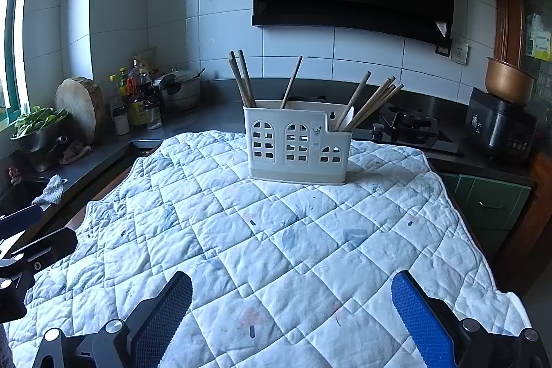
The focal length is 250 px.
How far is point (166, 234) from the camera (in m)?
0.35
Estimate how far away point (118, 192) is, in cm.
45.3
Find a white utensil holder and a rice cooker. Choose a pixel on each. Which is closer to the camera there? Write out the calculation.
White utensil holder: at (294, 145), depth ≈ 43.9 cm
Rice cooker: at (178, 88), depth ≈ 93.3 cm
Comparison: 43.9 < 93.3
Answer: white utensil holder
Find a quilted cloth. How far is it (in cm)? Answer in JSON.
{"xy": [291, 354], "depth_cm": 21.6}
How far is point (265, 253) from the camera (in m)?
0.33
